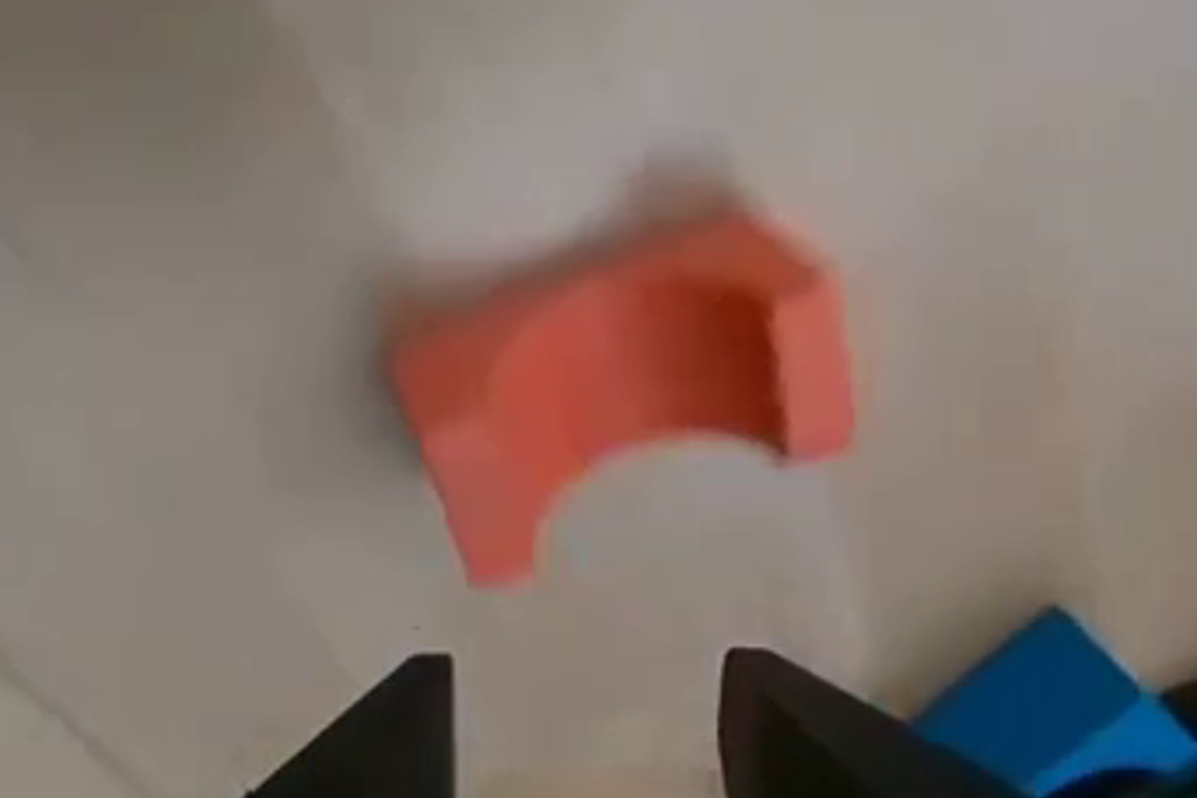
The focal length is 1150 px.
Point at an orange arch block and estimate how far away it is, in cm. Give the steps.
Location: (673, 341)
Endpoints: (429, 465), (840, 306)
Size in the image = √((840 - 429)² + (465 - 306)²) = 441 px
Actual size ≈ 6.5 cm
Depth = focal length · actual size / size in the image = 1150 · 6.5 / 441 = 17.0 cm
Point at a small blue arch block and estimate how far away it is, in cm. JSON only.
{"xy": [1048, 712], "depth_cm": 24.6}
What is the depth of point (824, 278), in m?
0.170
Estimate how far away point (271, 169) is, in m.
0.161
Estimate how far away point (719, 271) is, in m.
0.172
